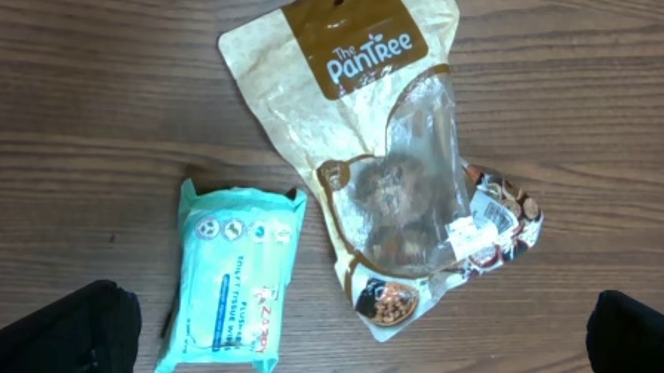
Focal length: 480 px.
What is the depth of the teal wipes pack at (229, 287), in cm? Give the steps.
True span ~ 11.0 cm
Edge pixels: (219, 363), (244, 187)
Span in pixels = sqrt((244 - 219)**2 + (363 - 187)**2) = 178 px
Depth = focal length * true span / span in pixels = 480 * 11.0 / 178 = 29.7 cm
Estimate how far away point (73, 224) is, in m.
0.287
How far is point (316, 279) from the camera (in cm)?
33.6
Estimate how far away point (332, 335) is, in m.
0.346
